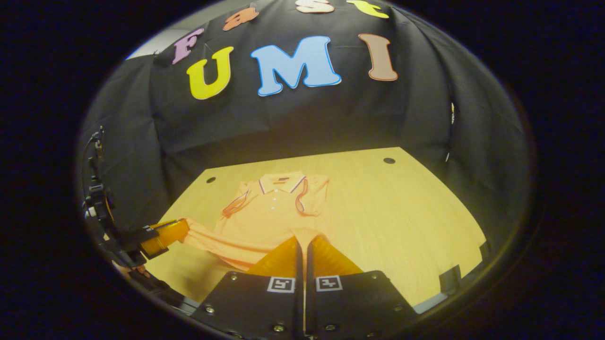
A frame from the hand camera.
From where the picture was taken, pixel (x=254, y=199) is about 478 mm away.
The camera is separated from pixel (x=361, y=230) by 322 mm.
From the lens, pixel (x=355, y=66) is about 432 mm away.
From the lens, pixel (x=193, y=157) is about 740 mm away.
Of pixel (x=279, y=280) and pixel (x=241, y=223), nearest the camera position is pixel (x=279, y=280).
distance from pixel (x=361, y=230) to pixel (x=279, y=280) is roughly 313 mm
